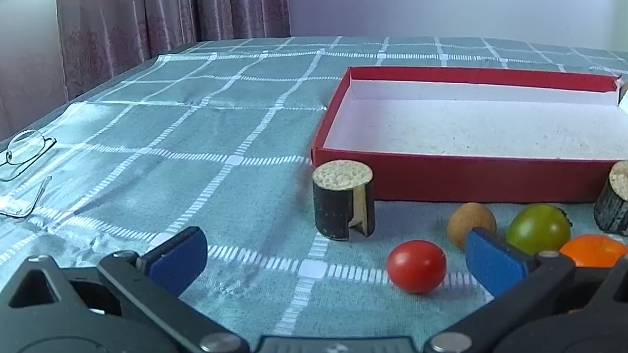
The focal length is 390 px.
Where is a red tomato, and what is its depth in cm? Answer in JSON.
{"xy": [416, 266], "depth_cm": 16.7}
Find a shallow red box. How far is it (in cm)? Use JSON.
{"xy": [506, 178], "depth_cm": 22.0}
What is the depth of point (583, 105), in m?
0.36
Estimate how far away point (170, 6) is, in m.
0.89
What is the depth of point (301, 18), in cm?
140.5
